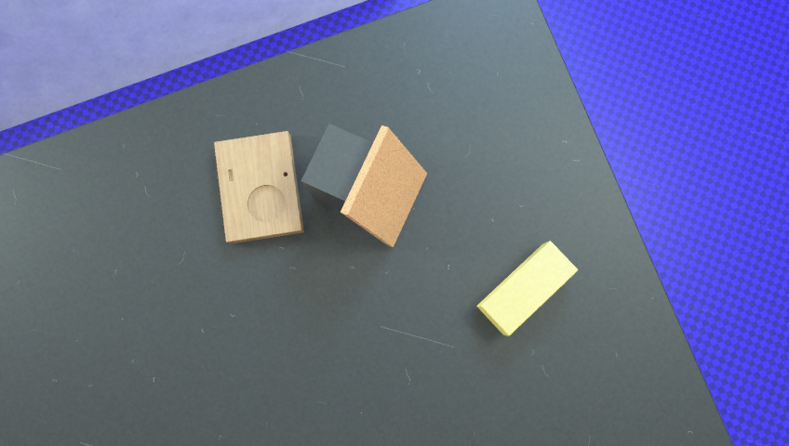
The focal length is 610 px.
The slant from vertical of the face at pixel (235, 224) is 90 degrees.
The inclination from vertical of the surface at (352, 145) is 90 degrees.
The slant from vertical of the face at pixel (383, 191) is 23 degrees.
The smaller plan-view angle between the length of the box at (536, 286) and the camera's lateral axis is 43 degrees.
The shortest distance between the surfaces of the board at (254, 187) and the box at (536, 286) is 186 millimetres.
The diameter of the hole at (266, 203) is 37 millimetres.
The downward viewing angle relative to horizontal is 82 degrees.
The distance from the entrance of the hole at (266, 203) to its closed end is 3 millimetres.
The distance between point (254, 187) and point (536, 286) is 289 millimetres.
